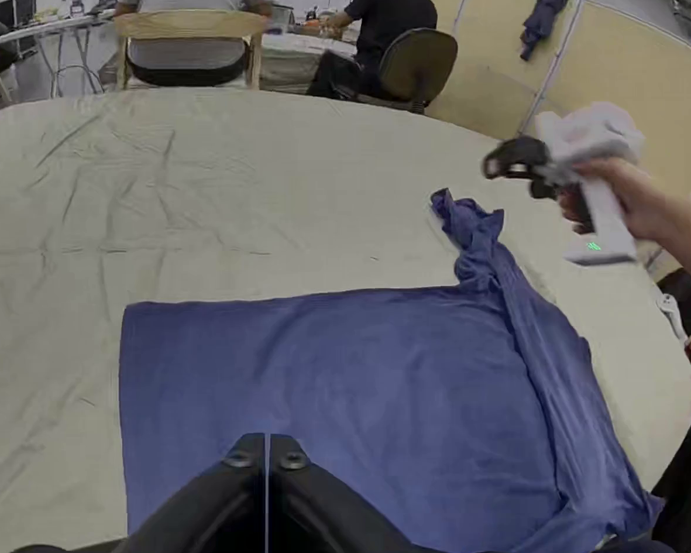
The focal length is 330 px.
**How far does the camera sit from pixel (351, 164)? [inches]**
Approx. 24.2in.

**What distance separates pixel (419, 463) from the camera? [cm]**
Approx. 25.6cm.

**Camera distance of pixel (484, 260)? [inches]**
Approx. 18.5in.

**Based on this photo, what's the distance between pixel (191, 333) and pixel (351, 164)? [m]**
Approx. 0.456m.

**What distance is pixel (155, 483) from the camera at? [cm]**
Approx. 18.3cm.

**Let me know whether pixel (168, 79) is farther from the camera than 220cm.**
No.

